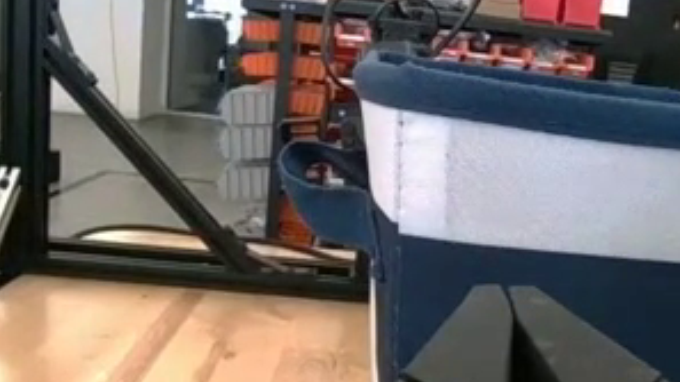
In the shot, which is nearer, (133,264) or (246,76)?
(133,264)

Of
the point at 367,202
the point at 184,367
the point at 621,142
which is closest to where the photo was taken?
the point at 621,142

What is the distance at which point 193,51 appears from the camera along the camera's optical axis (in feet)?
16.039

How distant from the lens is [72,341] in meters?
0.615

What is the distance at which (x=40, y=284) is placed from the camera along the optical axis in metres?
0.732

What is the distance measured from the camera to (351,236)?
0.255 m

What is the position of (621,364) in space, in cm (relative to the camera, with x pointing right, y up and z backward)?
(3.0, -1.8, -7.6)

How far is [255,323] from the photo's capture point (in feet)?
2.196

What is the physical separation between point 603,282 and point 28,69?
66.8 cm

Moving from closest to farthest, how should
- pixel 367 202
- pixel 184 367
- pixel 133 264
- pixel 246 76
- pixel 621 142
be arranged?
1. pixel 621 142
2. pixel 367 202
3. pixel 184 367
4. pixel 133 264
5. pixel 246 76

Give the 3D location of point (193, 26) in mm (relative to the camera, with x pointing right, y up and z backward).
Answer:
(-904, 1039, -4866)

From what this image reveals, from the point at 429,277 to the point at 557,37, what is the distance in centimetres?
228.1

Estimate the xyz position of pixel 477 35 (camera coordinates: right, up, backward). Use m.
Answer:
(0.450, 0.505, -2.399)

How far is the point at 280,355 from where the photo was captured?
610mm

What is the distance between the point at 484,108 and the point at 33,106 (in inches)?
25.85

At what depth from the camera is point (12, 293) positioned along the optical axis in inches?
27.70

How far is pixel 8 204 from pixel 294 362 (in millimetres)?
316

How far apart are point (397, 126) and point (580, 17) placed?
7.444 feet

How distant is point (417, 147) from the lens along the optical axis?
16.8 cm

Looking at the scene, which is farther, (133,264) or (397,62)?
(133,264)

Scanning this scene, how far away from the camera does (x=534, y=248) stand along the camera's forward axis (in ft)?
0.555
